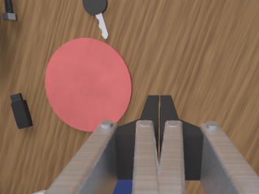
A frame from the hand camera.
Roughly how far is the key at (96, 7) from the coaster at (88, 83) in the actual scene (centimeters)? ~8.0 cm
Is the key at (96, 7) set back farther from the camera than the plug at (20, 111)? nope
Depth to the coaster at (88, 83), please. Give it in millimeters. ~247 mm
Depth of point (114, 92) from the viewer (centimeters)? ~23.9 cm
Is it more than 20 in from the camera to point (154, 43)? nope
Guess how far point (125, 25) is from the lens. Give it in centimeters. ~22.6 cm
